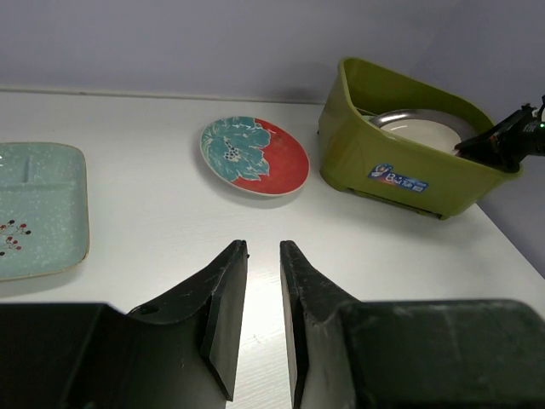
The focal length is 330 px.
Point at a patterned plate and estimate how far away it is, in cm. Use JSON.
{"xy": [254, 155], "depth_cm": 64.1}
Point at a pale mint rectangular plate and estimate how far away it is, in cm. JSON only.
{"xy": [44, 217], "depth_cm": 42.3}
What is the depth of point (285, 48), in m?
0.73
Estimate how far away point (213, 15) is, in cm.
61.5
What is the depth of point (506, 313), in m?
0.03
